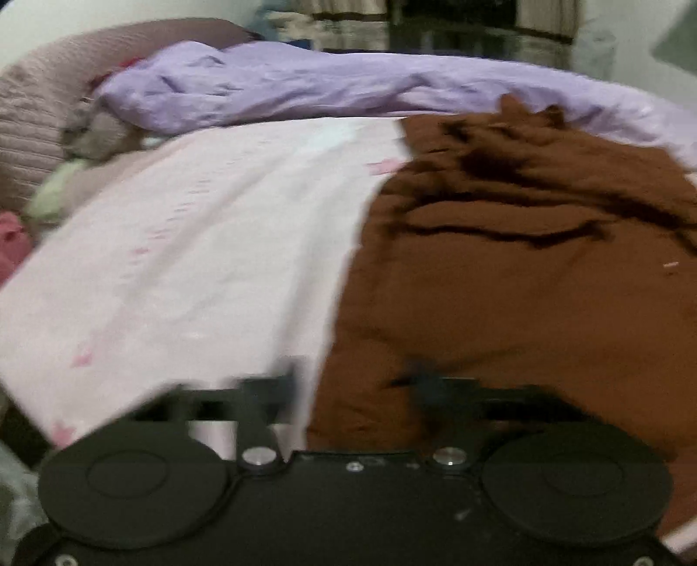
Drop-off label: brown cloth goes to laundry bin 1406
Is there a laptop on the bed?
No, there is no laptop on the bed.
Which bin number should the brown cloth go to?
The brown cloth should go to laundry bin 1406.
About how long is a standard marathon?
About 42.2 kilometres
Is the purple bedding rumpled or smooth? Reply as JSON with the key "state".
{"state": "rumpled"}
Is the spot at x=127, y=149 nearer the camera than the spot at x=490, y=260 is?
Nope
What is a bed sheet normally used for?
It covers a mattress so that people can sleep on a clean, soft surface.
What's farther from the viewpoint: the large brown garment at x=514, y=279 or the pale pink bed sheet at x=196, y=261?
The pale pink bed sheet
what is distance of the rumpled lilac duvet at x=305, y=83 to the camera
0.519 metres
